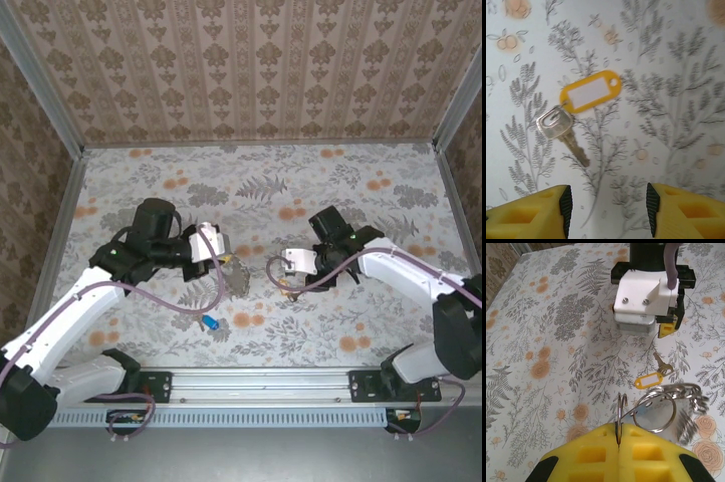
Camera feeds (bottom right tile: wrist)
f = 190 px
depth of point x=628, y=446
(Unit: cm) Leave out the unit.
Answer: 7.0
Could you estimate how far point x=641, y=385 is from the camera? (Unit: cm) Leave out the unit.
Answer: 33.1
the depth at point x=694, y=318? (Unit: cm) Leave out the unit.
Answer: 36.8
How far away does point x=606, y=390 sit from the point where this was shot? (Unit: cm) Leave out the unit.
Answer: 34.8
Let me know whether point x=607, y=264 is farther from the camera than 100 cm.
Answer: no
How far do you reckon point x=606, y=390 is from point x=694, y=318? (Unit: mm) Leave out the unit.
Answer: 219
